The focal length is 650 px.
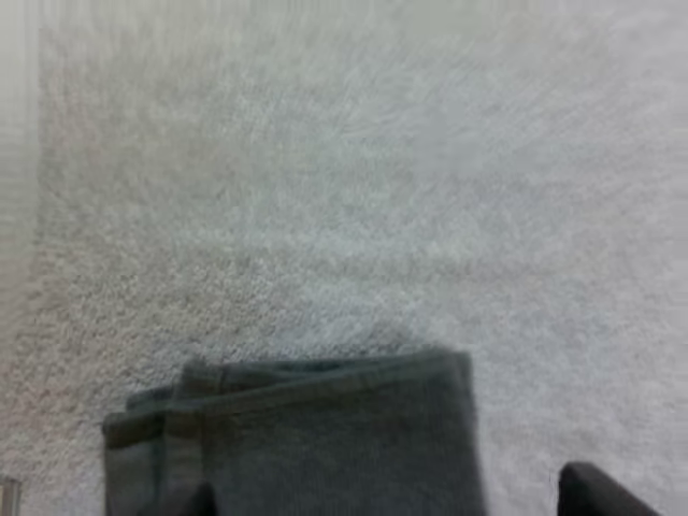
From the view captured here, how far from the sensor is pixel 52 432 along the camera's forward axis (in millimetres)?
282

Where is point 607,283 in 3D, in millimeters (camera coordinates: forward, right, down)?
(327, 125, 7)

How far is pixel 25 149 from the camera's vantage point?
0.304 metres

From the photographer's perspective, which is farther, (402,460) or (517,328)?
(517,328)

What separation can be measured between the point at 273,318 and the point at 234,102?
10.6cm

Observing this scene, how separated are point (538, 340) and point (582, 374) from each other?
0.027 meters

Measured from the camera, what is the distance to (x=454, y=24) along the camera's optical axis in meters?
0.334

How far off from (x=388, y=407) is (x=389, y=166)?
0.141 m

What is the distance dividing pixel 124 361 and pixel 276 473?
11.7 centimetres

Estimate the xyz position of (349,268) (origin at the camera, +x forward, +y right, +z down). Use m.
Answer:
(0.320, -0.003, 0.000)

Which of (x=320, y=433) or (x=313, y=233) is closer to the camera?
(x=320, y=433)

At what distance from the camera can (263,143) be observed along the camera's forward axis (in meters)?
0.319

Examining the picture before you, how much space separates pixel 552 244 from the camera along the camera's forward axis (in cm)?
32.5

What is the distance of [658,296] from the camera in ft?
1.083

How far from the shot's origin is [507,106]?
0.331m

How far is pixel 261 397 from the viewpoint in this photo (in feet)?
0.703

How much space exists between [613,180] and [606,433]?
0.126 meters

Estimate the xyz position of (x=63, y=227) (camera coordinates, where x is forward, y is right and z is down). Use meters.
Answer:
(0.304, -0.135, -0.019)

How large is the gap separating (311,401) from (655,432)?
194mm

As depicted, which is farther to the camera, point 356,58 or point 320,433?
point 356,58

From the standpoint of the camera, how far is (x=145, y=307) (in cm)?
30.2
